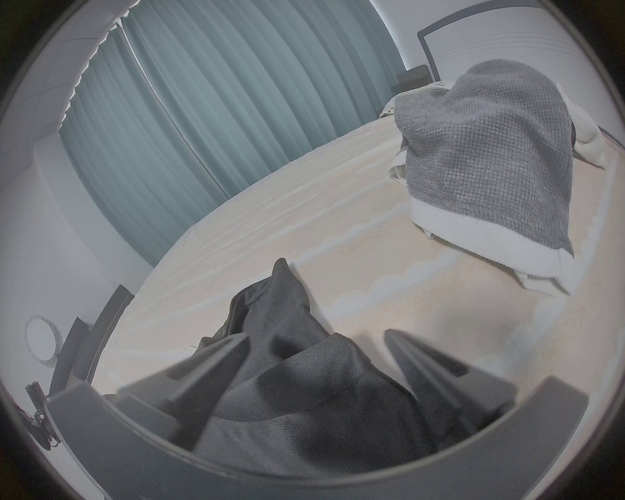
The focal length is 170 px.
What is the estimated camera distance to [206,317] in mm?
187

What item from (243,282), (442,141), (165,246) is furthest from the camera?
(165,246)

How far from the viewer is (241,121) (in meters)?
0.936

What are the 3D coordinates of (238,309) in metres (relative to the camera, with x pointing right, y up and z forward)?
(-0.069, -0.056, 0.145)

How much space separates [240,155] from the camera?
1.078 metres

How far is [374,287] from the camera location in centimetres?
11.7

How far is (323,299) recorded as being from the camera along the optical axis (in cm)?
13.1

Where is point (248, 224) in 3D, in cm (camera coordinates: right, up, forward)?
(-14.6, 5.8, 37.0)

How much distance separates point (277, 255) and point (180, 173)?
1503 millimetres

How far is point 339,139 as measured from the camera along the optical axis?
2.399 feet

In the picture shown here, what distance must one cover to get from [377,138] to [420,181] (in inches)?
16.25

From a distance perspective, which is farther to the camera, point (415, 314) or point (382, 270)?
point (382, 270)

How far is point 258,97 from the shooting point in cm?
85.0

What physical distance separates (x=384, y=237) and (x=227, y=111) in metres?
1.350

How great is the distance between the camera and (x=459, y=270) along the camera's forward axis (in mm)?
92

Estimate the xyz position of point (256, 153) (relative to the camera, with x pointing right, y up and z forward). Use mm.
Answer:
(-399, 688, 1082)

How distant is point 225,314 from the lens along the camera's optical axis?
0.175 metres

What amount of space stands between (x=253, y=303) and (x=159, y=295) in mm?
445

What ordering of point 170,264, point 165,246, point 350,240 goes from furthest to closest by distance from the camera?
1. point 165,246
2. point 170,264
3. point 350,240

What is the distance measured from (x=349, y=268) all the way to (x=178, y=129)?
1.577 meters

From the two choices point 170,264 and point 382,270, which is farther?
point 170,264

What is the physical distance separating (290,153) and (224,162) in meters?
0.508
